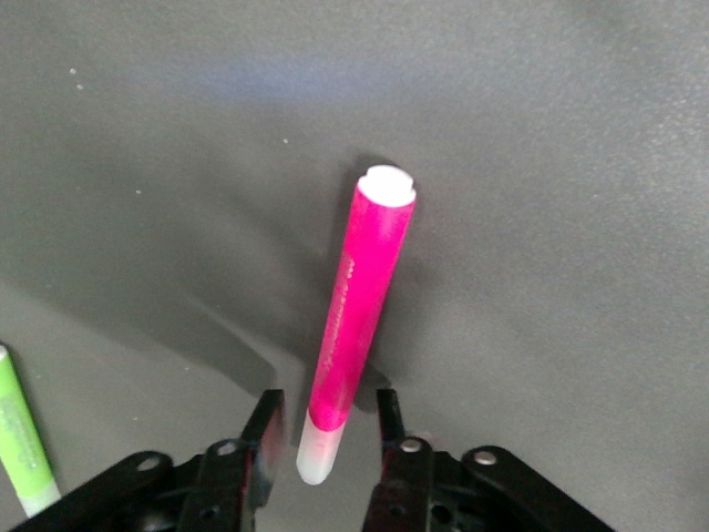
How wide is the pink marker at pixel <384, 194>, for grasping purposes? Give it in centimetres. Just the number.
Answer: 1.5
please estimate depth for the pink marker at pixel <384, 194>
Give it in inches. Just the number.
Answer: 4.3
